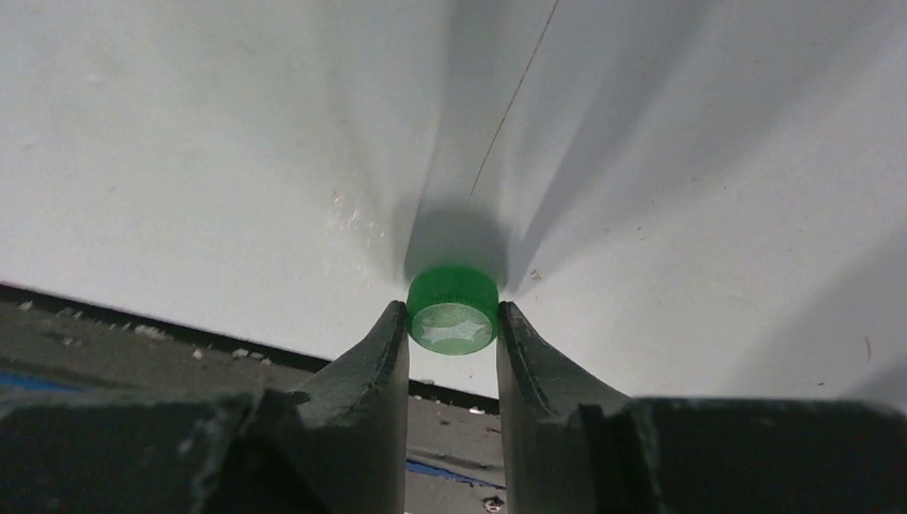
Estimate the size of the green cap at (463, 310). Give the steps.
Real span ≈ 2.6 cm
Opposite edges: (408, 310), (496, 310)
Apparent span = 496 - 408 = 88 px
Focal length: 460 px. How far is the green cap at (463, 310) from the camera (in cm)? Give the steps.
Depth = focal length * real span / apparent span = 460 * 2.6 / 88 = 13.6 cm
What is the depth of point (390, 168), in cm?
12.5
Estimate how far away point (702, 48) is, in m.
0.10
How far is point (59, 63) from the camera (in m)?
0.11
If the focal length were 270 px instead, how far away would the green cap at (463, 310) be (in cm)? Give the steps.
Depth = focal length * real span / apparent span = 270 * 2.6 / 88 = 8.0 cm
